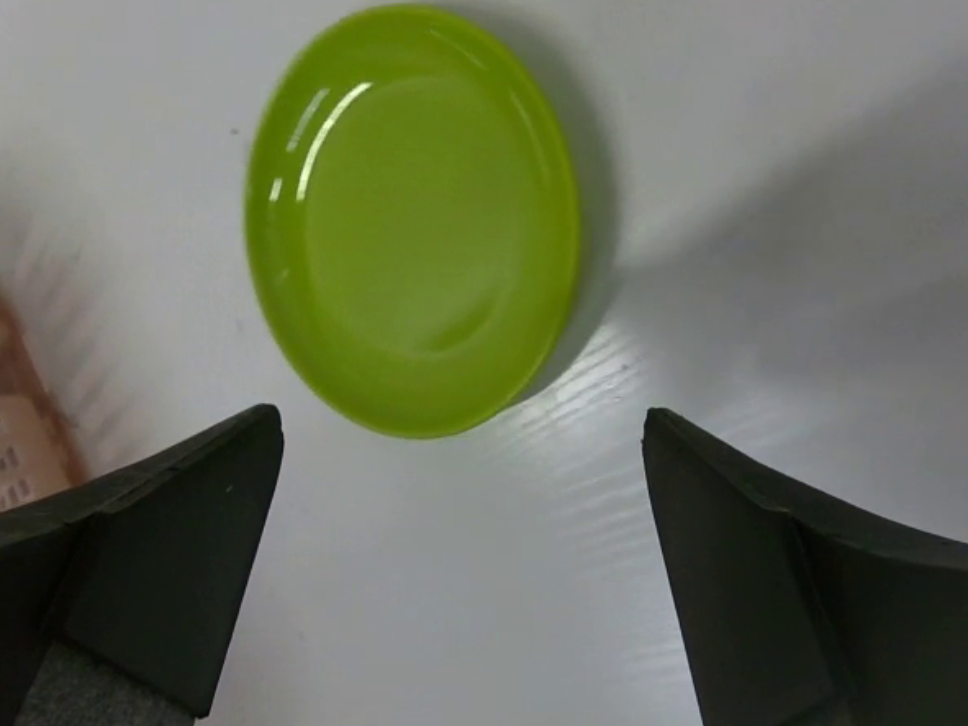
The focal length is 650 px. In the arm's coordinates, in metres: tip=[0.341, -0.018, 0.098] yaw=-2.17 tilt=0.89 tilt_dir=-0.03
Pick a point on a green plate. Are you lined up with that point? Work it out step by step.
Green plate: pixel (413, 212)
Spot straight below the gripper: (598, 367)
Error right in the picture ≈ -0.070 m
Error up in the picture ≈ 0.051 m
Picture right, in the arm's axes = (cos(yaw), sin(yaw)) = (cos(-2.17), sin(-2.17)) = (-0.564, -0.826)
Picture up, in the arm's axes = (-sin(yaw), cos(yaw)) = (0.826, -0.564)
Move = error right × picture right + error up × picture up = -0.070 × (-0.564, -0.826) + 0.051 × (0.826, -0.564) = (0.082, 0.029) m
New position = tip + move = (0.341, -0.018) + (0.082, 0.029) = (0.423, 0.011) m
Length of the move = √(0.082² + 0.029²) = 0.087 m
Lined up (within 0.02 m)? 0.087 ≥ 0.02, so no
